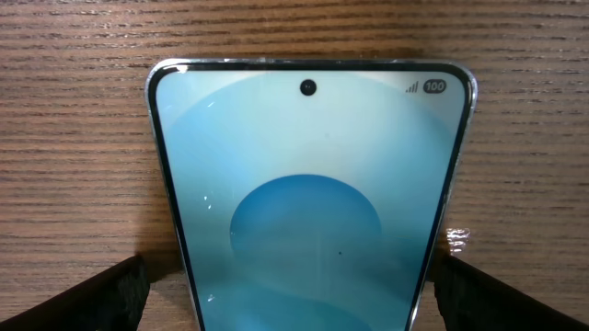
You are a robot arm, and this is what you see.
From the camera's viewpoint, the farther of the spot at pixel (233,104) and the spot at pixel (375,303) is the spot at pixel (375,303).
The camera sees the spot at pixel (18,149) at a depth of eight centimetres.
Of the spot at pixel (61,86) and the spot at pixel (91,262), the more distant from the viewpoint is the spot at pixel (91,262).
